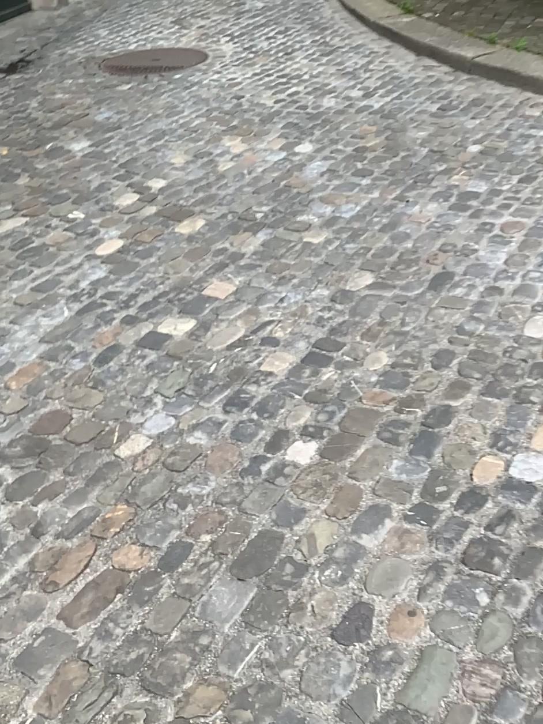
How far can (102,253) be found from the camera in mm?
3489

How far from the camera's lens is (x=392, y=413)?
2467mm

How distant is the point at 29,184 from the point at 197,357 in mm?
1910

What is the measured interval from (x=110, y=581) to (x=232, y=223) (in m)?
1.93

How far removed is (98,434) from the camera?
2.49m

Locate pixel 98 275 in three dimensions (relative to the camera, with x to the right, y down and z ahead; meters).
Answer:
(-0.62, -0.31, 3.33)

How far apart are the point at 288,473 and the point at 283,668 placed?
1.94 feet

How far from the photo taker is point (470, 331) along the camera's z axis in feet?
9.12

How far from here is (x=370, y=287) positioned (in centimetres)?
309

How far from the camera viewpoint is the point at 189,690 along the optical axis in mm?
1768

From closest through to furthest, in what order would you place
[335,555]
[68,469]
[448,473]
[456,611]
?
[456,611] → [335,555] → [448,473] → [68,469]

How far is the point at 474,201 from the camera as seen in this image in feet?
12.0

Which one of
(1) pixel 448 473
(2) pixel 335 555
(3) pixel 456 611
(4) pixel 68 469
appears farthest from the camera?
(4) pixel 68 469

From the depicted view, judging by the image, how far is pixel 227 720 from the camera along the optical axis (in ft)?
5.59

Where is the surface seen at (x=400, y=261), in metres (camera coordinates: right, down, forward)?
(0.46, -0.35, 3.24)

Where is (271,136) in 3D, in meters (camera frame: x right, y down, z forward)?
(0.00, -1.09, 4.43)

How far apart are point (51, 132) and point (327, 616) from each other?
3.69 meters

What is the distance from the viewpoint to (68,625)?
193cm

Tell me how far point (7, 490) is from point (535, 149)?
112 inches

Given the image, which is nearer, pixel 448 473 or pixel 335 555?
pixel 335 555

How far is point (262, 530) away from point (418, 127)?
2.81 metres

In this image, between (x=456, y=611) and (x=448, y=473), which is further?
(x=448, y=473)
